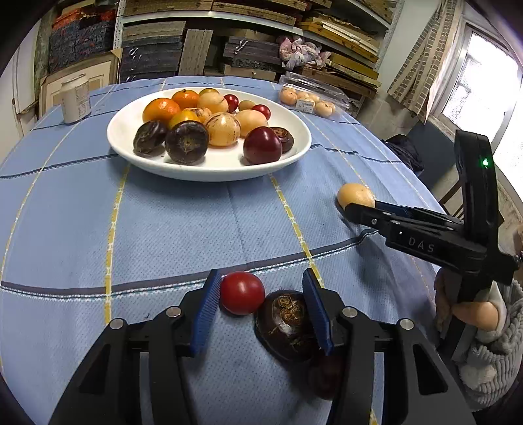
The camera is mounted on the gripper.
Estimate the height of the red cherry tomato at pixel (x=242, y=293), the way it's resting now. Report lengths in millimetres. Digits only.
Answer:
23
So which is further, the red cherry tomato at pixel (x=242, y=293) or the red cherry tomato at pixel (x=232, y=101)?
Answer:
red cherry tomato at pixel (x=232, y=101)
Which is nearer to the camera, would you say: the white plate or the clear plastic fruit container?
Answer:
white plate
